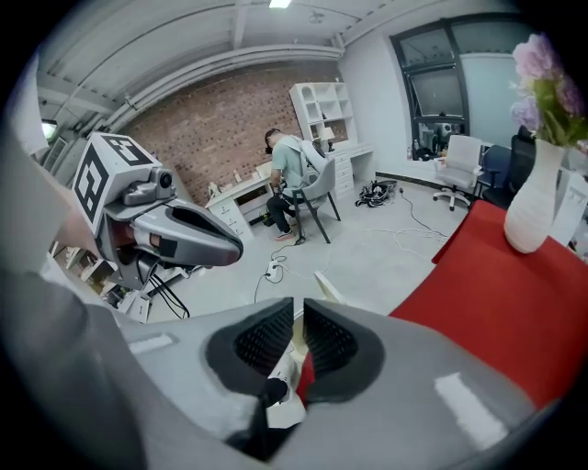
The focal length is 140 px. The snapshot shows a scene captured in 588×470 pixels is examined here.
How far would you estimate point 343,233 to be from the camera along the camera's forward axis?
4.949ft

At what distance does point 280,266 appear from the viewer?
1372 millimetres

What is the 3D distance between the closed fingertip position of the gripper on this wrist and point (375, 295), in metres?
1.025

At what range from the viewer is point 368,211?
1.694 m

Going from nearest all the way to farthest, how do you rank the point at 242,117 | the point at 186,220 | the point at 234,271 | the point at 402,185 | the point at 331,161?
the point at 186,220 → the point at 331,161 → the point at 234,271 → the point at 242,117 → the point at 402,185

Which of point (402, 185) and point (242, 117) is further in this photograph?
point (402, 185)

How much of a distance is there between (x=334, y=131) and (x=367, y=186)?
135.2 cm

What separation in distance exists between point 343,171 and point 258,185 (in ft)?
4.269

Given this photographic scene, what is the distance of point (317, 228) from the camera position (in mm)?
1737

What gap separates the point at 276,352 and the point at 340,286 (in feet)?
3.457

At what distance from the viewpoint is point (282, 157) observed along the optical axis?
1145 millimetres

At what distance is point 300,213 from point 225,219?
44.17 inches

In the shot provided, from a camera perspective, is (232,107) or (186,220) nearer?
(186,220)

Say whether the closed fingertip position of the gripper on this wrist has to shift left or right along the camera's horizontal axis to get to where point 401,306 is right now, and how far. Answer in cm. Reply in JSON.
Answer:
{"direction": "right", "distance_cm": 14.8}

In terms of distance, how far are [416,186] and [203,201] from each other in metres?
3.509

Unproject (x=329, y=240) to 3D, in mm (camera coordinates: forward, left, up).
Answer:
(1443, -339, -106)

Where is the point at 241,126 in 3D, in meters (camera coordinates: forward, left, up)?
(1.741, 0.858, 1.602)

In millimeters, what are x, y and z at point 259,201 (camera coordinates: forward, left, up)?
(2243, 630, 492)

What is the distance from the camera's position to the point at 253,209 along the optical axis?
226.3cm

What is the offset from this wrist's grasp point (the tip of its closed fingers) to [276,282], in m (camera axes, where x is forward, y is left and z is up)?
(1.131, 0.190, -0.425)

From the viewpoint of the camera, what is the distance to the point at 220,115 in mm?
1544

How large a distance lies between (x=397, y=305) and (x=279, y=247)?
1298 millimetres

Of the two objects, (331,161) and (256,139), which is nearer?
(331,161)

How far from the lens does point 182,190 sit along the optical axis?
159.6 cm

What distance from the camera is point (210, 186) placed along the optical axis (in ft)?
6.053

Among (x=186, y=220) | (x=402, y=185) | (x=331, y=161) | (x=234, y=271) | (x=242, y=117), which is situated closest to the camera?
(x=186, y=220)

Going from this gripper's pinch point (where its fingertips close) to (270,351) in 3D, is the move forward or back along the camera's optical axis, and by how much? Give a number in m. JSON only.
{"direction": "back", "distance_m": 0.030}
